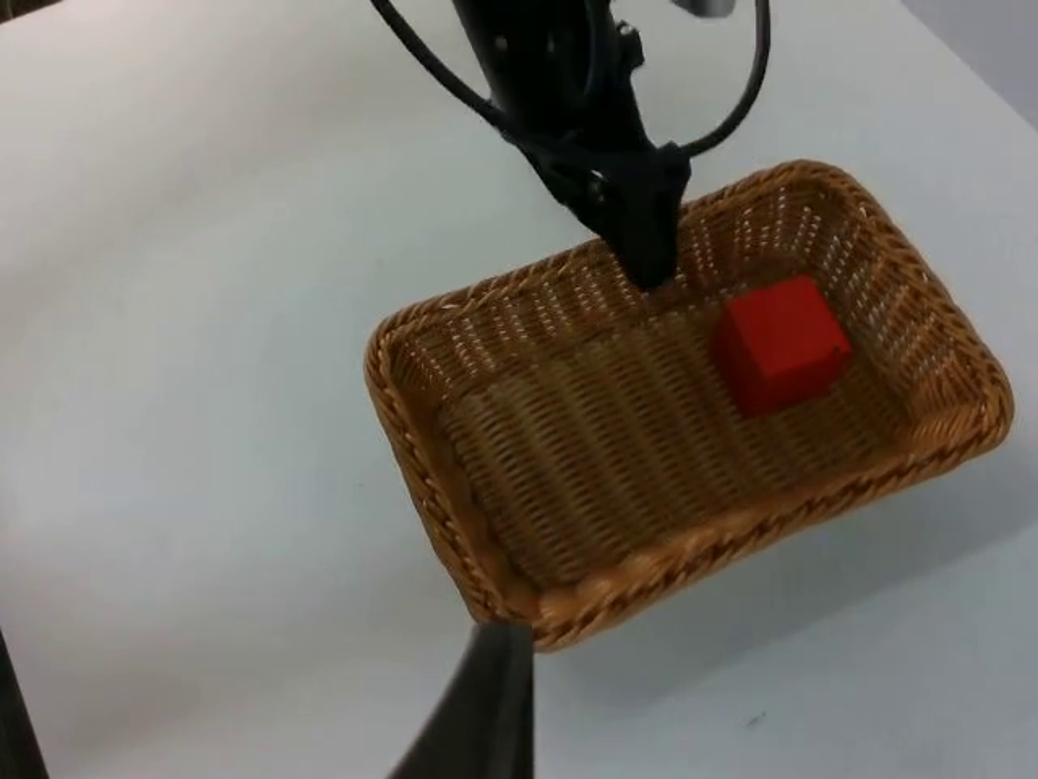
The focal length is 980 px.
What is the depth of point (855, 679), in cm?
49.9
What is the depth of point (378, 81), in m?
0.676
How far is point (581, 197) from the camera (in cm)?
43.9
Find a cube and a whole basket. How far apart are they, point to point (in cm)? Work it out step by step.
Cube: pixel (782, 344), depth ≈ 50.5 cm
Whole basket: pixel (536, 489), depth ≈ 52.8 cm
Gap in the image plane ≈ 14.6 cm
Depth gap = 52.8 - 50.5 = 2.3 cm
Total distance = √(gap in the image plane² + depth gap²) = √(14.6² + 2.3²) = 14.8 cm
